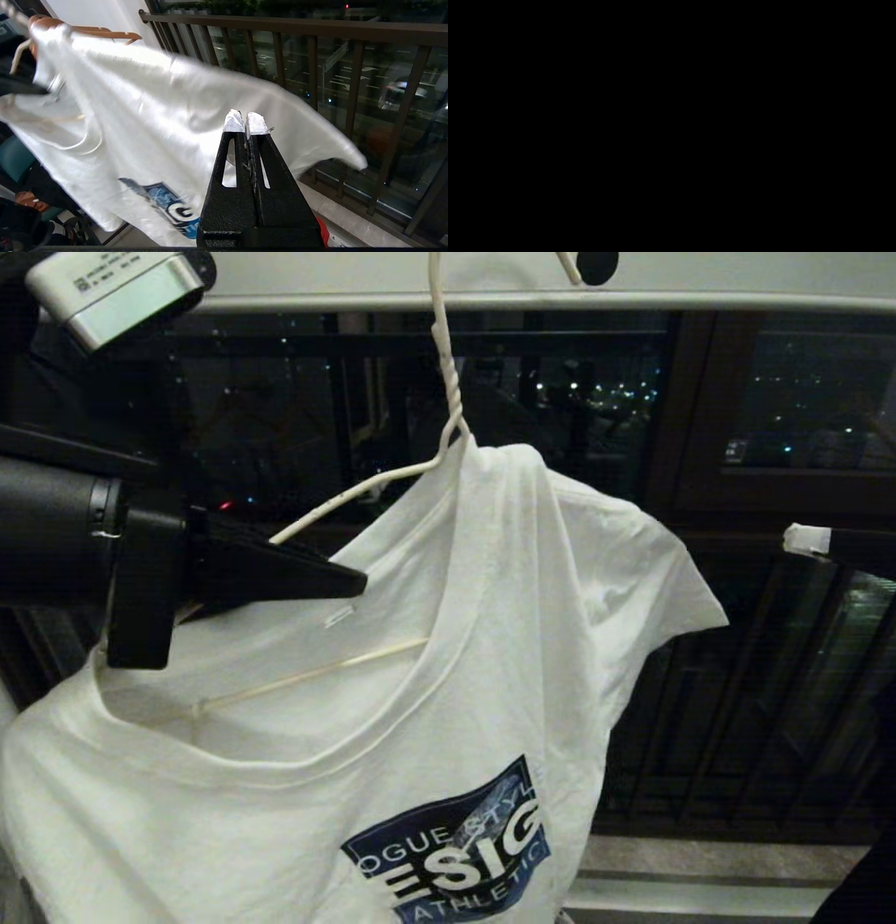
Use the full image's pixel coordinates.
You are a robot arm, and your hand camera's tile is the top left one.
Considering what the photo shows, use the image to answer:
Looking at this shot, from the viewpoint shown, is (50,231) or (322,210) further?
(322,210)

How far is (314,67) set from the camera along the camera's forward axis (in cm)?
69.8

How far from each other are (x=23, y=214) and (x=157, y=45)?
1.042m

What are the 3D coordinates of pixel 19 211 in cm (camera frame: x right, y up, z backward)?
(-45.0, -18.7, -48.5)

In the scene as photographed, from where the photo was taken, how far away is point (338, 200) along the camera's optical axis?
984mm

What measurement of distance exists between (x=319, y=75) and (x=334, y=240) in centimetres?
62.4

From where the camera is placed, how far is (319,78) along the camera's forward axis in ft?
2.366

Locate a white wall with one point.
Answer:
(104, 17)

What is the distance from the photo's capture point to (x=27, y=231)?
48.2cm

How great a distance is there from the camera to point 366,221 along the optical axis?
0.901 m

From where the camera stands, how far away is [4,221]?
0.460 metres

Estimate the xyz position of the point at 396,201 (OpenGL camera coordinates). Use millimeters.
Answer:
(631, -277, -822)

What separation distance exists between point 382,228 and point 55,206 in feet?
4.142

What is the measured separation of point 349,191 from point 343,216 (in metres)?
0.108

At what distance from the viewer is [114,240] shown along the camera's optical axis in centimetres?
132.3

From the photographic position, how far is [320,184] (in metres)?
1.050

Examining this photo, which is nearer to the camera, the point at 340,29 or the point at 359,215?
the point at 340,29
